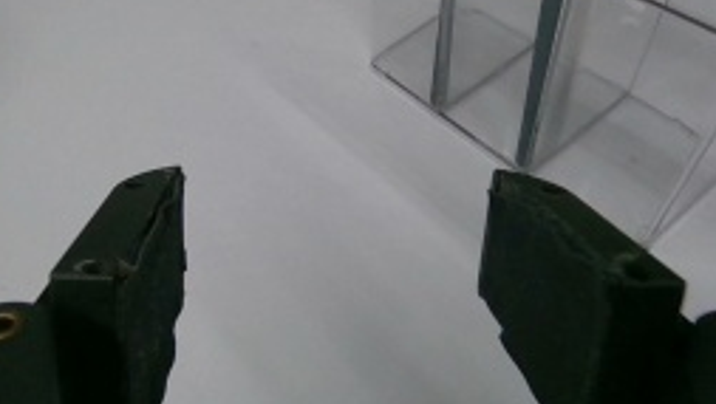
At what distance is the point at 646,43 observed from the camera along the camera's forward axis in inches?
6.02

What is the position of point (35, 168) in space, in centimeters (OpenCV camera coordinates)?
(-13.4, -1.4, 24.1)

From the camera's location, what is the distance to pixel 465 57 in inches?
8.17

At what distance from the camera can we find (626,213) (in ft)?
0.67

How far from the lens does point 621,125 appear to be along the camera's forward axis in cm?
17.8

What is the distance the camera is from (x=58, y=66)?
27.6cm

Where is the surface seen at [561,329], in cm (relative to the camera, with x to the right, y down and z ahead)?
(2.5, 1.6, 8.2)

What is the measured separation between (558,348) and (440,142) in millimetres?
157

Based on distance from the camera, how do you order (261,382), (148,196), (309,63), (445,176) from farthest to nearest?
1. (309,63)
2. (445,176)
3. (261,382)
4. (148,196)

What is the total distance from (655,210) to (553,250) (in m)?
0.13

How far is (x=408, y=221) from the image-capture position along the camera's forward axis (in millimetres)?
215

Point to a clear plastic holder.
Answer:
(581,26)

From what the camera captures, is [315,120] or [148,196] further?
[315,120]

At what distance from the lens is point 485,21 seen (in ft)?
0.62

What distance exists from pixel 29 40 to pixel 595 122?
0.863 ft

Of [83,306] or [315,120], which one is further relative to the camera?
[315,120]

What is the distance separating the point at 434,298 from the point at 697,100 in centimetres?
8.9

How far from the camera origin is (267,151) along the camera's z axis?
0.777ft
